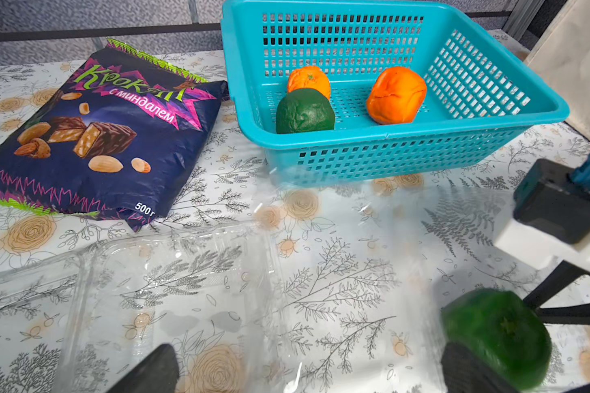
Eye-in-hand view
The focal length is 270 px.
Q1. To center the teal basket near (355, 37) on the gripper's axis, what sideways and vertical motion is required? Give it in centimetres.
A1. right: 7.2 cm, then up: 10.5 cm

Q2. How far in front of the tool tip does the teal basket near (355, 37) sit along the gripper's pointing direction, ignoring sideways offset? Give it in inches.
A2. 15.6 in

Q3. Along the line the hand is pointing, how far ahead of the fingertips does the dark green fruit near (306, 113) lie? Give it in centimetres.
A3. 23.8 cm

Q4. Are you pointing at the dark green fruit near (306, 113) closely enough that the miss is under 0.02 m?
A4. no

